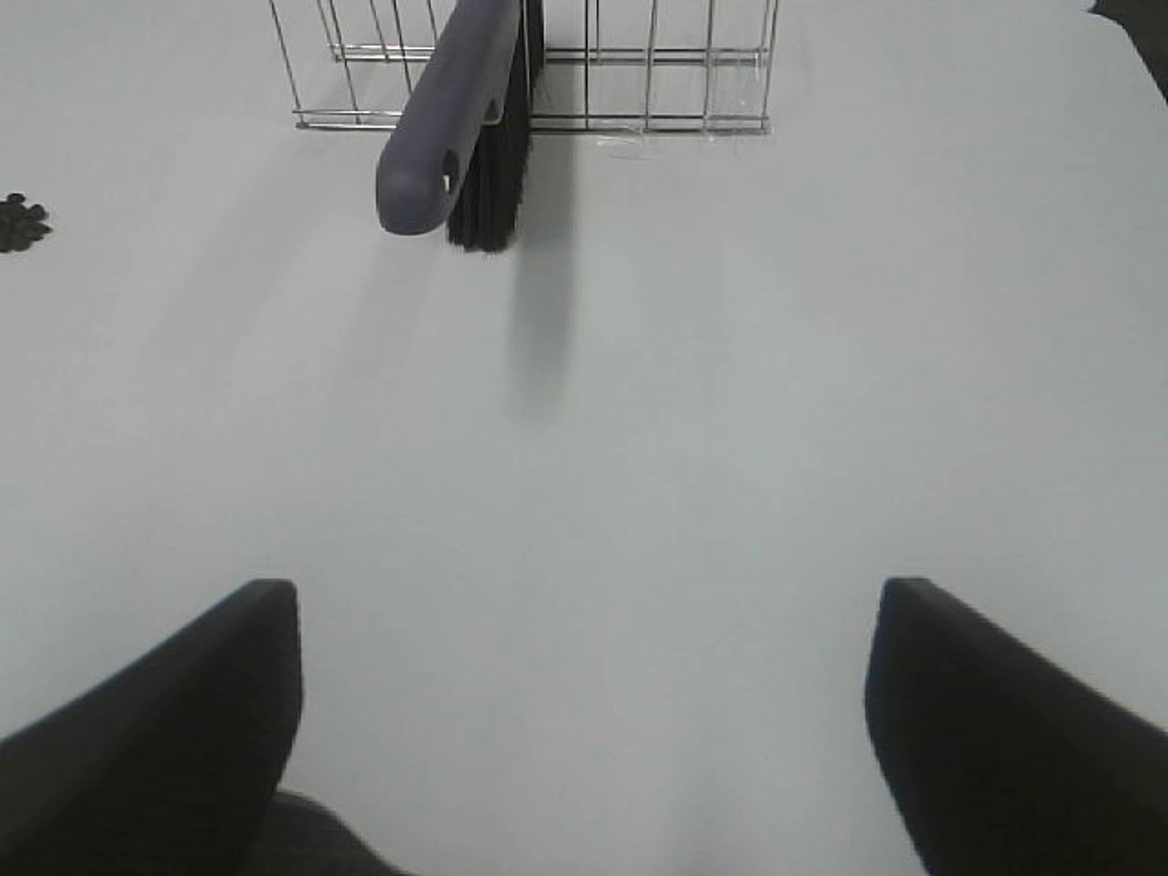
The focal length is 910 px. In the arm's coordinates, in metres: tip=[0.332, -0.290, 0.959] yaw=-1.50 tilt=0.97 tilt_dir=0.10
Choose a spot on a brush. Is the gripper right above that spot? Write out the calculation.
Brush: pixel (457, 112)
Spot straight below the gripper: below the picture
Error right in the picture ≈ -0.051 m
Error up in the picture ≈ 0.265 m
Picture right, in the arm's axes = (cos(yaw), sin(yaw)) = (cos(-1.50), sin(-1.50)) = (0.071, -0.997)
Picture up, in the arm's axes = (-sin(yaw), cos(yaw)) = (0.997, 0.071)
Move = error right · picture right + error up · picture up = -0.051 · (0.071, -0.997) + 0.265 · (0.997, 0.071) = (0.261, 0.070) m
New position = tip + move = (0.332, -0.290) + (0.261, 0.070) = (0.593, -0.220) m
Length of the move = √(0.261² + 0.070²) = 0.270 m
Lined up (within 0.02 m)? 0.270 ≥ 0.02, so no
